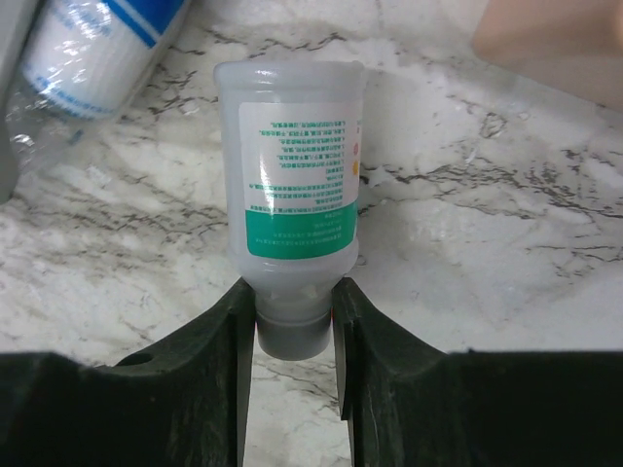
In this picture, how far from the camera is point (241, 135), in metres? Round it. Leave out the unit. 0.11
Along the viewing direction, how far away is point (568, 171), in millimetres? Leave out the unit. 136
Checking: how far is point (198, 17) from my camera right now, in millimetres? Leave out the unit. 135
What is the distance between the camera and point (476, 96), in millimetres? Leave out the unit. 131
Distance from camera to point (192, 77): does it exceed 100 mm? yes
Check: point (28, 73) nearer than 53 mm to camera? no
